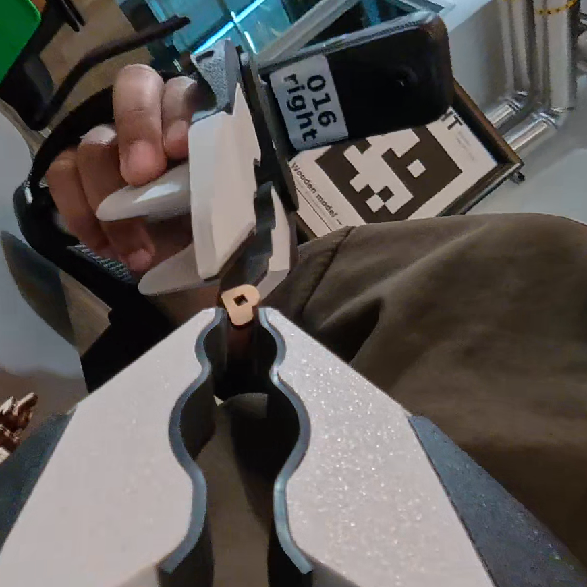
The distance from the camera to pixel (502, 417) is 0.28 m.
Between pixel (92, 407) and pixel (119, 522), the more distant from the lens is pixel (92, 407).
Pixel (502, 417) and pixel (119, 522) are 0.25 m apart.
